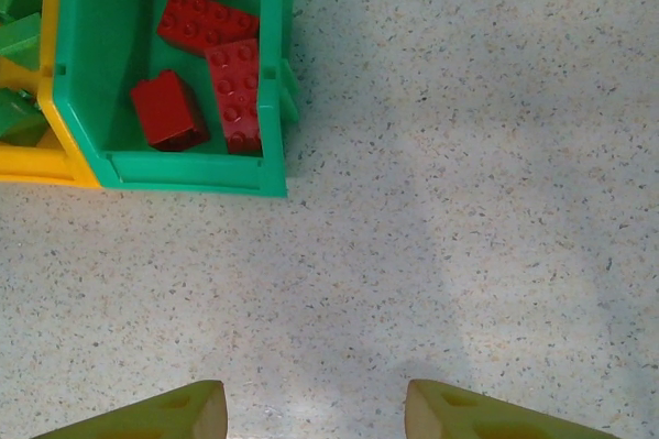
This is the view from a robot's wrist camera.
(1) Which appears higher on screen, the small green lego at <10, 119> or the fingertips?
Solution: In the 2D image, the small green lego at <10, 119> appears higher than the fingertips.
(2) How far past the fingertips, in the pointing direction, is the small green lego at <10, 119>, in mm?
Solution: About 221 millimetres.
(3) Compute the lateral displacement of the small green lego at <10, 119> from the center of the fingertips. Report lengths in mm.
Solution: 201 millimetres left, approximately.
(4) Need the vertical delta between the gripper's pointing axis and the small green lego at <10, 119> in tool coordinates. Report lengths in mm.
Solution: Around 20 millimetres up, I think.
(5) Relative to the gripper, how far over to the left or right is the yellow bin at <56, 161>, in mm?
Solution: Best guess: 160 millimetres left.
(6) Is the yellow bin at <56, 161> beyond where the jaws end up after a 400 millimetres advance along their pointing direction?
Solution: No.
